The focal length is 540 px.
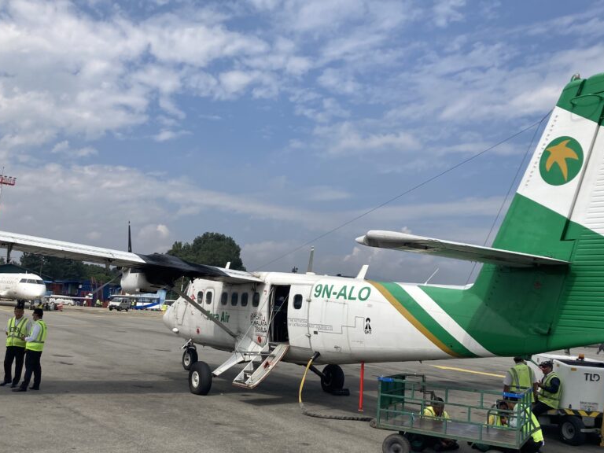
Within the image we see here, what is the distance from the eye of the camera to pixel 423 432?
8.08 meters

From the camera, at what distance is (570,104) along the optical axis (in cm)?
898

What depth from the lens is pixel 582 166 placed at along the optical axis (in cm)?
863

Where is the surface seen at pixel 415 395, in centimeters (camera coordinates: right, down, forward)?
(285, 426, 1362)

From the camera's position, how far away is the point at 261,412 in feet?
37.2

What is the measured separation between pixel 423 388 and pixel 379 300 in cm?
258

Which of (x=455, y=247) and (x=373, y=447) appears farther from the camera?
(x=373, y=447)

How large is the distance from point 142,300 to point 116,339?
180 feet

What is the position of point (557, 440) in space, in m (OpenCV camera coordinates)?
(5.05, 4.23, 10.73)

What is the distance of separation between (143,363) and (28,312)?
100ft

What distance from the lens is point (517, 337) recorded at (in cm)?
890

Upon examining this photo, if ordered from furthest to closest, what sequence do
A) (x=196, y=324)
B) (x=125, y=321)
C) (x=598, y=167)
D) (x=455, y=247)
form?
(x=125, y=321), (x=196, y=324), (x=598, y=167), (x=455, y=247)

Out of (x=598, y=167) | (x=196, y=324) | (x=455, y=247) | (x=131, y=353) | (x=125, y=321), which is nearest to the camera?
(x=455, y=247)

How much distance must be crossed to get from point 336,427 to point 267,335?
3.57m

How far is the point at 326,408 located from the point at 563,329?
18.9ft

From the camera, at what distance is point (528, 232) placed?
29.5 ft

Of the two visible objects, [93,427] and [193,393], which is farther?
[193,393]

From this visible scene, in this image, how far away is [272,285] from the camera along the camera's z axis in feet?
44.3

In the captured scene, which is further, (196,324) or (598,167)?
(196,324)

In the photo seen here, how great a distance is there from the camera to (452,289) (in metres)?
10.4

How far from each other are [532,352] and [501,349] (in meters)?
0.48

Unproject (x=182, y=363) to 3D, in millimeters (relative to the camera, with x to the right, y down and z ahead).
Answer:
(-3754, 4322, 16966)

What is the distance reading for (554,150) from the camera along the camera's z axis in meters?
9.02
